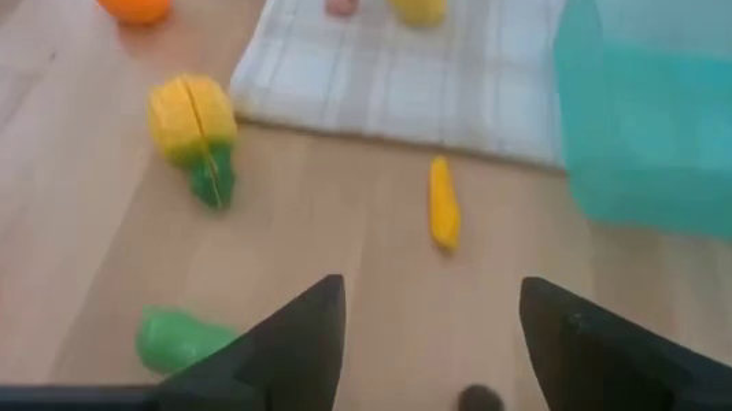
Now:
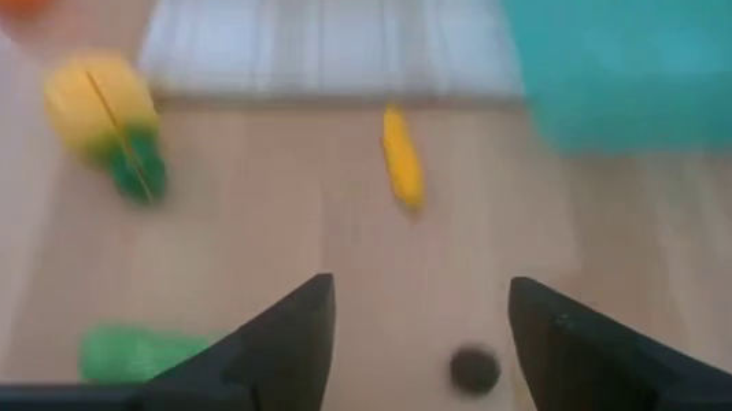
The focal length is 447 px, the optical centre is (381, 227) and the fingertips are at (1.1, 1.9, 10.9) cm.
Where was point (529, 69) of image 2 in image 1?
[569, 140]
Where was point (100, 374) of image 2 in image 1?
[151, 355]
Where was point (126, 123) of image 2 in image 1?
[211, 138]
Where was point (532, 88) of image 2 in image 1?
[572, 158]
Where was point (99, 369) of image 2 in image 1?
[151, 349]
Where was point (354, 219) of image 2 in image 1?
[391, 250]
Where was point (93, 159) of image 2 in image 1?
[178, 165]
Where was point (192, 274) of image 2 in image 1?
[242, 276]
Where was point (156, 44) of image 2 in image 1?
[246, 72]
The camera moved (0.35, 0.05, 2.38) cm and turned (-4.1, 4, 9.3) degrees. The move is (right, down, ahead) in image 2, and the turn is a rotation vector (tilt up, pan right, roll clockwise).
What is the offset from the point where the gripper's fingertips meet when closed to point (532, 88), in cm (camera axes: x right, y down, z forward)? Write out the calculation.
Same point in image 1: (572, 158)
Lens distortion: small
Without the rotation = (572, 158) rotated by (4.1, -4, -9.3) degrees = (523, 100)
Disparity in y = 100 - 88 = 12 px
Pixels from centre = 100 - 227 = -127 px
Depth = (focal length × move down - pixels from centre × move ahead) / disparity = (447 × 0.05 - (-127) × 2.38) / 12 = (22.35 - (-302.26)) / 12 = 324.61 / 12 = 27.1 cm
Right of the camera = (x - centre x) × depth / focal length = (532 - 381) × 27.1 / 447 = 9.2 cm
Down from the camera = (y - centre y) × depth / focal length = (88 - 227) × 27.1 / 447 = -8.4 cm
Offset = (right, down, depth) - fingertips = (9.2, -8.4, 27.1) - (1.1, 1.9, 10.9) = (8.1, -10.3, 16.2) cm
Between the fingers? no
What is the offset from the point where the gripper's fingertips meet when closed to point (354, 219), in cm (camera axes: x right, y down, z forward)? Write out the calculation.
Same point in image 1: (391, 250)
Lens distortion: small
Without the rotation = (391, 250) rotated by (4.1, -4, -9.3) degrees = (361, 219)
Disparity in x = 361 - 354 = 7 px, too small to triangulate
Depth by eye ≈ 24.0 cm
Right of the camera = (x - centre x) × depth / focal length = (354 - 381) × 24.0 / 447 = -1.4 cm
Down from the camera = (y - centre y) × depth / focal length = (219 - 227) × 24.0 / 447 = -0.4 cm
Offset = (right, down, depth) - fingertips = (-1.4, -0.4, 24.0) - (1.1, 1.9, 10.9) = (-2.5, -2.3, 13.1) cm
Between the fingers? no
